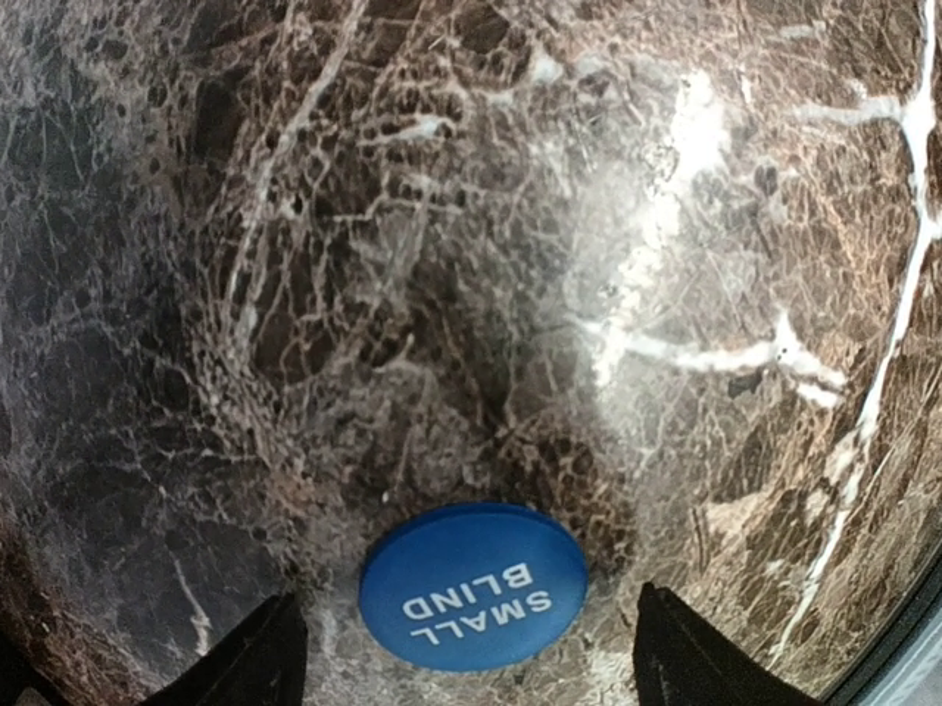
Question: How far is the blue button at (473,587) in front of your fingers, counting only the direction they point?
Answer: 0.6 cm.

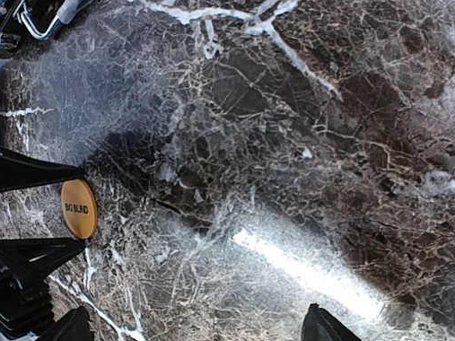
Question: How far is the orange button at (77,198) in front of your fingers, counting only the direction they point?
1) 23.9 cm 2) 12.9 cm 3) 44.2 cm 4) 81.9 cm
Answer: 2) 12.9 cm

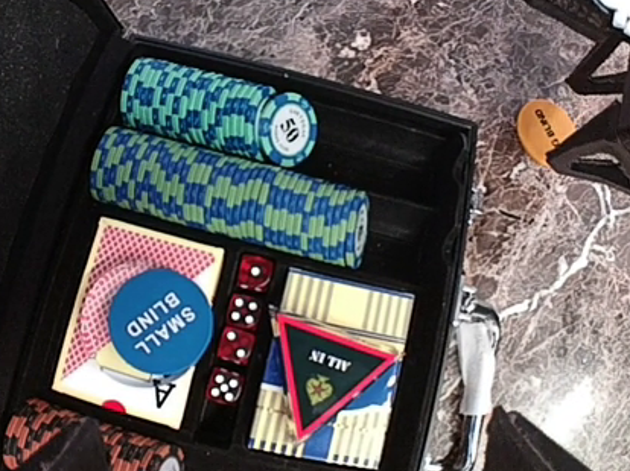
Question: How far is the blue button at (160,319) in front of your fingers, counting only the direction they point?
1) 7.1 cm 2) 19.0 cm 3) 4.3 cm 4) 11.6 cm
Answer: 4) 11.6 cm

